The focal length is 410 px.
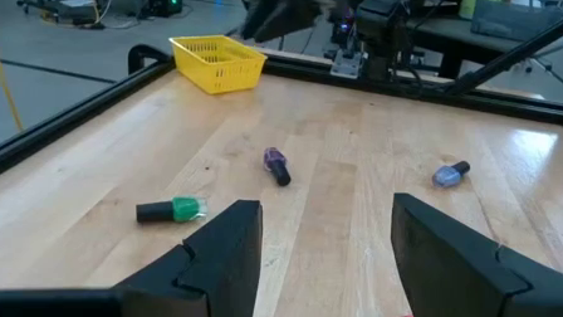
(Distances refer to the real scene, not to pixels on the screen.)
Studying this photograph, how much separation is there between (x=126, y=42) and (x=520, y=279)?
13.060 feet

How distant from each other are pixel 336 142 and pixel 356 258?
0.22 meters

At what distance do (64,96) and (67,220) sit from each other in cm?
251.1

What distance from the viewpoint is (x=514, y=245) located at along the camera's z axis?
0.39 metres

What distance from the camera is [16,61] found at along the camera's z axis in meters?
2.96

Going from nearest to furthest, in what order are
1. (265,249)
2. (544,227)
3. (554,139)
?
(265,249), (544,227), (554,139)

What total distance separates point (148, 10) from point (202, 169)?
429.3 centimetres

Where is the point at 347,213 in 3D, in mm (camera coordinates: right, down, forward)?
(66, 54, 411)

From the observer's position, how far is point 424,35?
103.3 cm

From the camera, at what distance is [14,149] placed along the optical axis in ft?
1.39

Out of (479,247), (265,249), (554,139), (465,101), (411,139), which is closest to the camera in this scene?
(479,247)

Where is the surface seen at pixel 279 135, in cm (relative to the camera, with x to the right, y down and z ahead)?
(-0.2, -3.2, 54.9)

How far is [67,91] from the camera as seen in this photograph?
2594mm

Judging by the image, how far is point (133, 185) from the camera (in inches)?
16.33

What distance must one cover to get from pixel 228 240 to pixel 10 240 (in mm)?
335

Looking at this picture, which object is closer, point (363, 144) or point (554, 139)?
point (363, 144)

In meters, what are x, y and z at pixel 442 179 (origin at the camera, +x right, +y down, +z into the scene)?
(0.187, 0.024, 0.469)

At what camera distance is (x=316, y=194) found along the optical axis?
43.4 cm

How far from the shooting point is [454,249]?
0.07 metres

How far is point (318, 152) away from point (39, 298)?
48.6 cm

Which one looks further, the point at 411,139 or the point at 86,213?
the point at 411,139

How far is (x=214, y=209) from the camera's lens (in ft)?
1.30

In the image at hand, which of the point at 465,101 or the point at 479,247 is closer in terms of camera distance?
the point at 479,247
